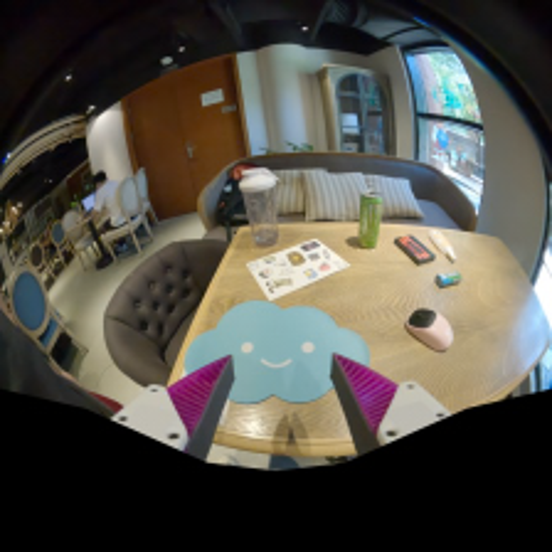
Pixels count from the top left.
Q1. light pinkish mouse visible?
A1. Yes.

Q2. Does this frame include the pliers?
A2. No.

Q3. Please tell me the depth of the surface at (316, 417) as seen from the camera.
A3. 25.4 centimeters.

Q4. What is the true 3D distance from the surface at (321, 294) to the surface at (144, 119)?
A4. 351.8 centimeters.

